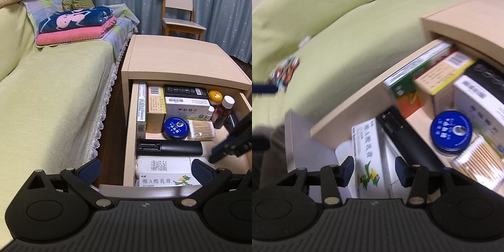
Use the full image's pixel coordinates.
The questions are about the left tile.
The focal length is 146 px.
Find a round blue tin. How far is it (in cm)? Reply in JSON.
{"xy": [175, 128], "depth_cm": 32.7}
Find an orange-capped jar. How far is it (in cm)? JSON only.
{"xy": [215, 95], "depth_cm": 34.0}
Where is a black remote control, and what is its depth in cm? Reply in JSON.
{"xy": [168, 148], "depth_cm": 28.7}
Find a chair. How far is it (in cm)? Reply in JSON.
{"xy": [181, 23], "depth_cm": 105.9}
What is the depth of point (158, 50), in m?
0.416
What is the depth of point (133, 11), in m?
1.185
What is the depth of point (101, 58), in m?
0.577
